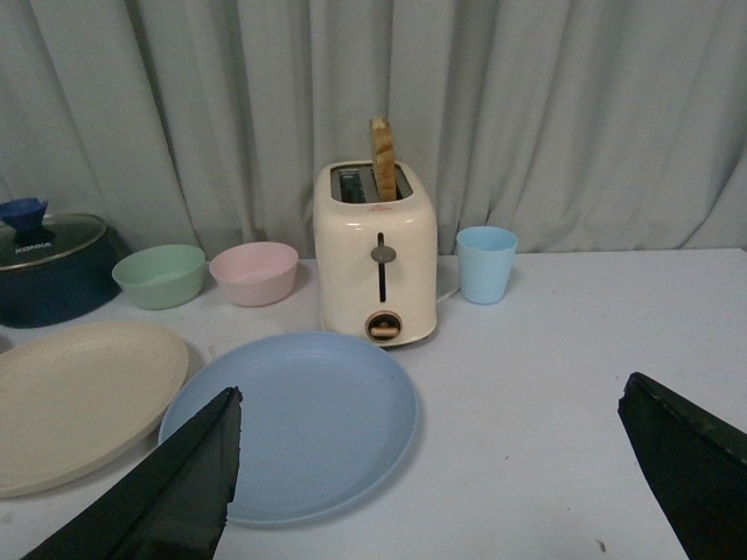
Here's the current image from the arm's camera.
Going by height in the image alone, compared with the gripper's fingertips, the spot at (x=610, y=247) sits higher.
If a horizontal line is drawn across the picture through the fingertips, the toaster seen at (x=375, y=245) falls above it.
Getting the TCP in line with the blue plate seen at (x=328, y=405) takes 5.3 cm to the left and 25.7 cm down.
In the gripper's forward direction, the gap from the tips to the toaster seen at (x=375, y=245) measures 33.9 cm.
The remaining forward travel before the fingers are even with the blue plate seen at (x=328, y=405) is 25.6 cm.
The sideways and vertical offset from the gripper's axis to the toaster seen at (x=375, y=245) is 0.8 cm to the left and 12.5 cm down.
